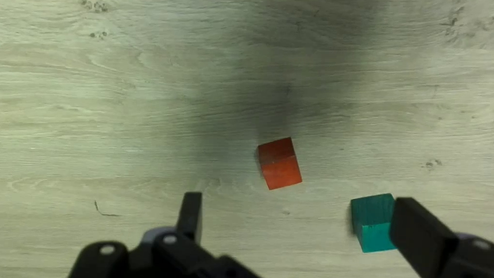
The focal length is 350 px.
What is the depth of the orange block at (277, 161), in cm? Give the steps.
True size ≈ 5.5 cm
Opposite edges: (272, 141), (285, 186)
Apparent size = √((285 - 272)² + (186 - 141)²) = 47 px
Depth = focal length × true size / apparent size = 350 × 5.5 / 47 = 41.0 cm
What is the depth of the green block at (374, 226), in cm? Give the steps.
True size ≈ 6.9 cm
Opposite edges: (371, 196), (378, 251)
Apparent size = √((378 - 371)² + (251 - 196)²) = 55 px
Depth = focal length × true size / apparent size = 350 × 6.9 / 55 = 43.9 cm
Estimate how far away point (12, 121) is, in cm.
39.9
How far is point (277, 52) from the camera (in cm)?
35.0
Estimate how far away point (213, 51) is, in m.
0.351
